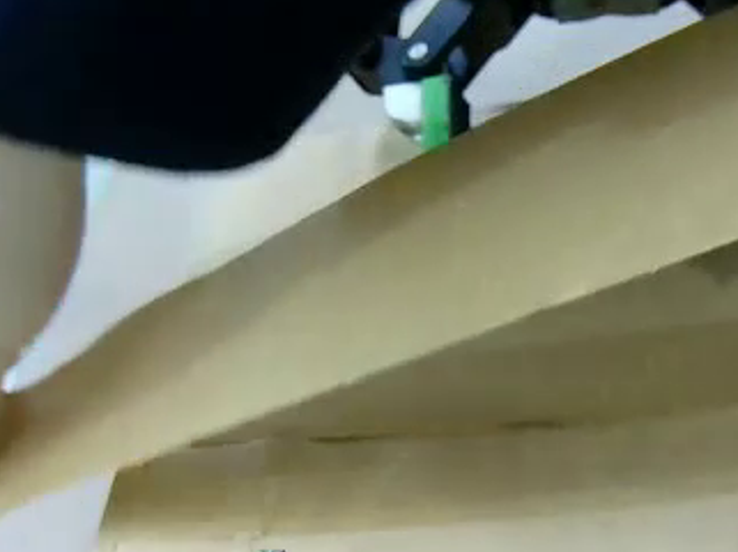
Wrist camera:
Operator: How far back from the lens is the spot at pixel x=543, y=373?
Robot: The camera is 0.188 metres from the spot at pixel x=543, y=373.
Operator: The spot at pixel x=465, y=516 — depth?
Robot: 0.162 metres or so.
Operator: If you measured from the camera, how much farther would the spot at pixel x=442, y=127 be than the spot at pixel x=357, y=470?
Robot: The spot at pixel x=442, y=127 is farther by 0.035 metres.
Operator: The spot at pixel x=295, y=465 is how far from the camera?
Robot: Estimated at 0.189 metres.
